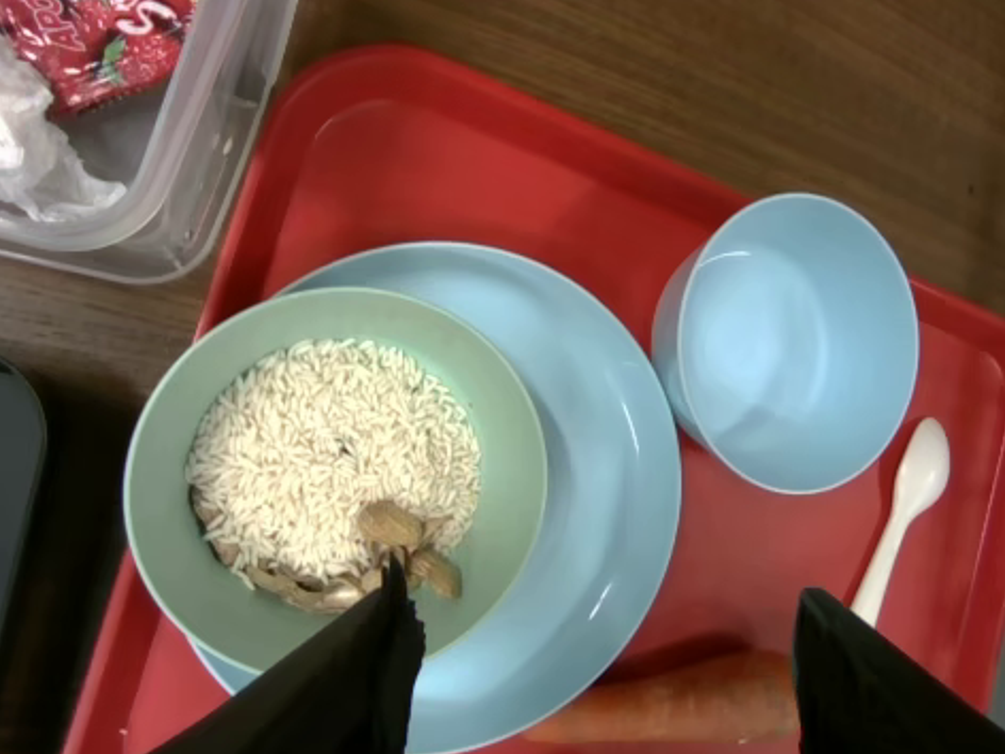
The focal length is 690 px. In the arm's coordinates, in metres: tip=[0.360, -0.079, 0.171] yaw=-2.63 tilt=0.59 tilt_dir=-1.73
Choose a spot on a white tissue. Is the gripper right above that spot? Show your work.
White tissue: pixel (1, 156)
Going straight down, the gripper lands at: (425, 472)
Error right in the picture ≈ -0.117 m
Error up in the picture ≈ 0.093 m
Picture right, in the arm's axes = (cos(yaw), sin(yaw)) = (cos(-2.63), sin(-2.63)) = (-0.872, -0.490)
Picture up, in the arm's axes = (-sin(yaw), cos(yaw)) = (0.490, -0.872)
Move = error right × picture right + error up × picture up = -0.117 × (-0.872, -0.490) + 0.093 × (0.490, -0.872) = (0.148, -0.024) m
Goal = tip + move = (0.360, -0.079) + (0.148, -0.024) = (0.508, -0.103) m
Length of the move = √(0.148² + (-0.024)²) = 0.150 m
Lined up (within 0.02 m)? 0.150 ≥ 0.02, so no
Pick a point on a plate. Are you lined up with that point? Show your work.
Plate: pixel (541, 650)
Going straight down, the gripper lands at: (425, 472)
Error right in the picture ≈ 0.047 m
Error up in the picture ≈ -0.075 m
Picture right, in the arm's axes = (cos(yaw), sin(yaw)) = (cos(-2.63), sin(-2.63)) = (-0.872, -0.490)
Picture up, in the arm's axes = (-sin(yaw), cos(yaw)) = (0.490, -0.872)
Move = error right × picture right + error up × picture up = 0.047 × (-0.872, -0.490) + (-0.075) × (0.490, -0.872) = (-0.078, 0.042) m
Goal = tip + move = (0.360, -0.079) + (-0.078, 0.042) = (0.282, -0.037) m
Length of the move = √((-0.078)² + 0.042²) = 0.089 m
Lined up (within 0.02 m)? 0.089 ≥ 0.02, so no
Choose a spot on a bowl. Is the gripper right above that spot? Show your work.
Bowl: pixel (786, 312)
Going straight down, the gripper lands at: (425, 472)
Error right in the picture ≈ 0.167 m
Error up in the picture ≈ 0.067 m
Picture right, in the arm's axes = (cos(yaw), sin(yaw)) = (cos(-2.63), sin(-2.63)) = (-0.872, -0.490)
Picture up, in the arm's axes = (-sin(yaw), cos(yaw)) = (0.490, -0.872)
Move = error right × picture right + error up × picture up = 0.167 × (-0.872, -0.490) + 0.067 × (0.490, -0.872) = (-0.113, -0.140) m
Goal = tip + move = (0.360, -0.079) + (-0.113, -0.140) = (0.247, -0.219) m
Length of the move = √((-0.113)² + (-0.140)²) = 0.180 m
Lined up (within 0.02 m)? 0.180 ≥ 0.02, so no
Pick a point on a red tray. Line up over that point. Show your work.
Red tray: pixel (407, 154)
Going straight down, the gripper lands at: (425, 472)
Error right in the picture ≈ -0.005 m
Error up in the picture ≈ 0.118 m
Picture right, in the arm's axes = (cos(yaw), sin(yaw)) = (cos(-2.63), sin(-2.63)) = (-0.872, -0.490)
Picture up, in the arm's axes = (-sin(yaw), cos(yaw)) = (0.490, -0.872)
Move = error right × picture right + error up × picture up = -0.005 × (-0.872, -0.490) + 0.118 × (0.490, -0.872) = (0.062, -0.100) m
Goal = tip + move = (0.360, -0.079) + (0.062, -0.100) = (0.422, -0.179) m
Length of the move = √(0.062² + (-0.100)²) = 0.118 m
Lined up before the move (within 0.02 m)? 0.118 ≥ 0.02, so no
